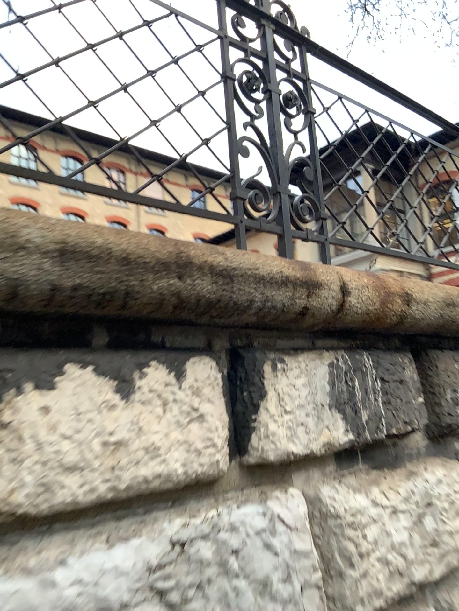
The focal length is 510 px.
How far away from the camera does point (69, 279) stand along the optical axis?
3.26ft

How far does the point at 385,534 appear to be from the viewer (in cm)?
153

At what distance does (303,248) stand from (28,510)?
1.20 meters

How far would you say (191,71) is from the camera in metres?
1.61

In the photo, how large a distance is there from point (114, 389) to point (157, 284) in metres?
0.25

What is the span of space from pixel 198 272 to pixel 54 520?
61 centimetres

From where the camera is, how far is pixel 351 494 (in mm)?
1505

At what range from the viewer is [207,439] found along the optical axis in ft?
4.10

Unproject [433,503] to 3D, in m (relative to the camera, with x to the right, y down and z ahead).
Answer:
(0.69, 0.70, 1.74)

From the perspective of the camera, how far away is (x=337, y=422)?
5.11 ft

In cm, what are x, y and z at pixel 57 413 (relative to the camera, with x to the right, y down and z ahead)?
(-34, 23, 102)

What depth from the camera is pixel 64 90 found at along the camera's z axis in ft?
4.33

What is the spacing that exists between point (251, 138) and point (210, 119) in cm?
17

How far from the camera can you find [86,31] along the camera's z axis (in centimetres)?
138

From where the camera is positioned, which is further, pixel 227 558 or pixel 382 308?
pixel 382 308

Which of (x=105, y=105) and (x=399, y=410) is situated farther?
(x=399, y=410)

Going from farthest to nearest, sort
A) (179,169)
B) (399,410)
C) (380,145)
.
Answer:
(380,145) > (399,410) > (179,169)

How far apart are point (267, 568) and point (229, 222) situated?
0.96 m

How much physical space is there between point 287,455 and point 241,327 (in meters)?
0.37

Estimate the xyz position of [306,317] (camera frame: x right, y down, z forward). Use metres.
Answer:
(0.22, 0.05, 1.48)

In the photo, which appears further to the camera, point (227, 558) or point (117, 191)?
point (117, 191)

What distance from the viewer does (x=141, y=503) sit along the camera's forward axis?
1190 millimetres

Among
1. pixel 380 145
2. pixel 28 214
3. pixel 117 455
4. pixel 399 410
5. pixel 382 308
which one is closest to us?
pixel 28 214
